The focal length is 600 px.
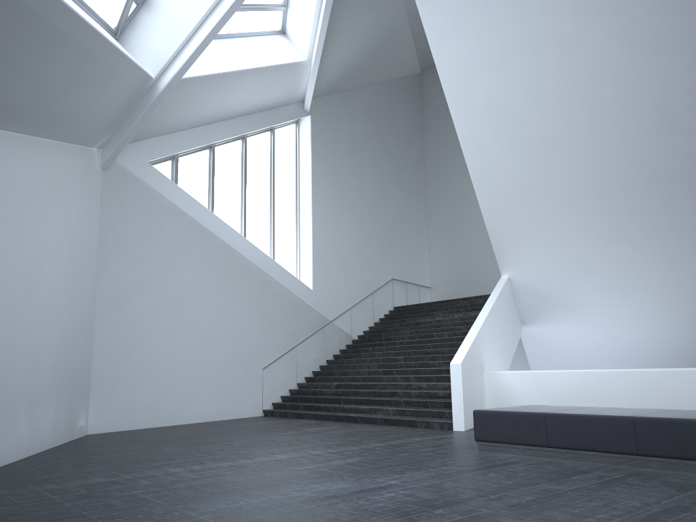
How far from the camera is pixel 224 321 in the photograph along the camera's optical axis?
15.7 metres

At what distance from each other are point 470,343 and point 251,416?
6726 millimetres

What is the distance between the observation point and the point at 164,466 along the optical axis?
7.70 metres

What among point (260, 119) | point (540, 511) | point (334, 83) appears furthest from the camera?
point (334, 83)

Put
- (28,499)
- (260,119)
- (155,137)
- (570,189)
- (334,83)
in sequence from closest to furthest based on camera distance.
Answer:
(28,499) < (570,189) < (155,137) < (260,119) < (334,83)

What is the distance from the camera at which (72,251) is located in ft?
36.2

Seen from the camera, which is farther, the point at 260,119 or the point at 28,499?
the point at 260,119

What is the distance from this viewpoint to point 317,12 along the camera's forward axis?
584 inches

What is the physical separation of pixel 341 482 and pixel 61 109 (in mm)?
7189

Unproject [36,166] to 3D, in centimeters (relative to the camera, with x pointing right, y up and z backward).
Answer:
(-480, 145, -928)

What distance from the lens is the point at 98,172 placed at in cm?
1286

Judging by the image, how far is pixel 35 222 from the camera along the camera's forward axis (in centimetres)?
917

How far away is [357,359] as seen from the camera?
18.1 m

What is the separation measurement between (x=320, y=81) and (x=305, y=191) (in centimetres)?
354

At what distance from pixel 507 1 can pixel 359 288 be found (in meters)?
12.3

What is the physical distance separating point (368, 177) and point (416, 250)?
14.2ft

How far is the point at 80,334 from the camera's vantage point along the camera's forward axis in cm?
1159

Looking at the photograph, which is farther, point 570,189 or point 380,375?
point 380,375

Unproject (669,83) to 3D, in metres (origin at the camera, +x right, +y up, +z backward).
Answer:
(5.31, 2.94, -9.96)

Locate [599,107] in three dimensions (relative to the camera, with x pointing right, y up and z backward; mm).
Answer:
(4647, 2829, -11124)

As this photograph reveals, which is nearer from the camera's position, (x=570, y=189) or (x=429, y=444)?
(x=429, y=444)

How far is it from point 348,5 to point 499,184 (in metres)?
6.20

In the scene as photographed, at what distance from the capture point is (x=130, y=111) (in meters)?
12.5
